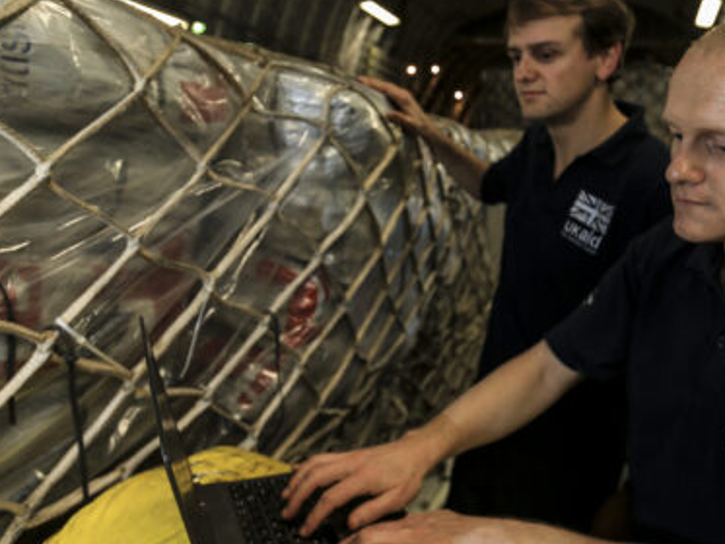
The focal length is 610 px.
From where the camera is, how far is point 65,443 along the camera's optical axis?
851 millimetres

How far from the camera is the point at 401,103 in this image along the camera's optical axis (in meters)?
1.36

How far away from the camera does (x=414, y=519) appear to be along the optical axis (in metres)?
0.58

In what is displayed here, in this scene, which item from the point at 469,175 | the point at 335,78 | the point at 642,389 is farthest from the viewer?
the point at 469,175

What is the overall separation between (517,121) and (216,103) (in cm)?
842

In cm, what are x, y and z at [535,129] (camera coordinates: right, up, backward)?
(41, 34, -141)

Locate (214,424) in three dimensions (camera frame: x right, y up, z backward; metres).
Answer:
(-0.25, -0.26, -1.08)

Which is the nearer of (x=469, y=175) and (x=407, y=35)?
(x=469, y=175)

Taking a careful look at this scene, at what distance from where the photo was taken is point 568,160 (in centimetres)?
126

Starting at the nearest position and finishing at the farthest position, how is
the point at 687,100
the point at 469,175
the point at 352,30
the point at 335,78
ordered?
the point at 687,100 < the point at 335,78 < the point at 469,175 < the point at 352,30

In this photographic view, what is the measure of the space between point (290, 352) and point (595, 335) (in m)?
0.56

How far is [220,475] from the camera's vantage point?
30.7 inches

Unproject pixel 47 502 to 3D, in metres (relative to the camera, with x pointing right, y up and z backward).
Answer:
(-0.41, -0.30, -0.84)

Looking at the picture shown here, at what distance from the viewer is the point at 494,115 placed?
29.1 feet

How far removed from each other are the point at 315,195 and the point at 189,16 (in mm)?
5040

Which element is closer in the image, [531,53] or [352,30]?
[531,53]

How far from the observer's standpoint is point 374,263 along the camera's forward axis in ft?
4.25

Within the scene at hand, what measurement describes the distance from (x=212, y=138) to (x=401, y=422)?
116cm

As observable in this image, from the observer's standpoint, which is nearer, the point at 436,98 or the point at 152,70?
the point at 152,70

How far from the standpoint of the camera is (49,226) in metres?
0.76

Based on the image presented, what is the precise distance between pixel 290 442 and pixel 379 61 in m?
8.39

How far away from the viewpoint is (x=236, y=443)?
112 centimetres

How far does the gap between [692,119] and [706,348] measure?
27 cm
